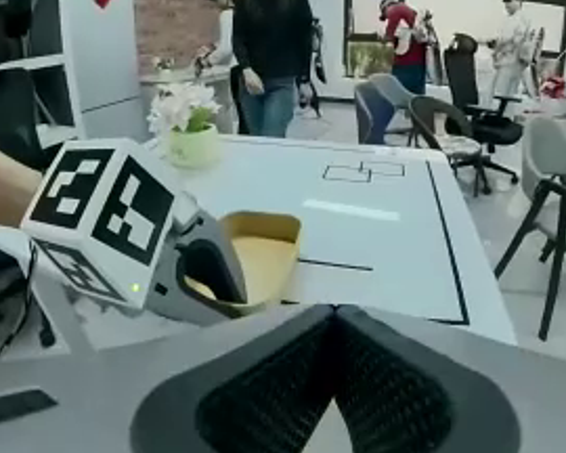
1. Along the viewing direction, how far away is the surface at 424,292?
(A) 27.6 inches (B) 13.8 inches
B
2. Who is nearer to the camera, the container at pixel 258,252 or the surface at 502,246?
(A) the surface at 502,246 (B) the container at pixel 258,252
B
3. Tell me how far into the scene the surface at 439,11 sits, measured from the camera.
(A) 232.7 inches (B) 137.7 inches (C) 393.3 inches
B
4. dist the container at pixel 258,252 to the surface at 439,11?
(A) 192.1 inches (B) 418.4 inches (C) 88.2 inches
A
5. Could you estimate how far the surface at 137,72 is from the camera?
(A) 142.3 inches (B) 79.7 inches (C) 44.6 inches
B
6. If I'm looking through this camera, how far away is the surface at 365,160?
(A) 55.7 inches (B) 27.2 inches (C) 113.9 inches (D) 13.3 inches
B
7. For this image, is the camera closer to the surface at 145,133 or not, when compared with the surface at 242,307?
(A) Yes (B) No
B
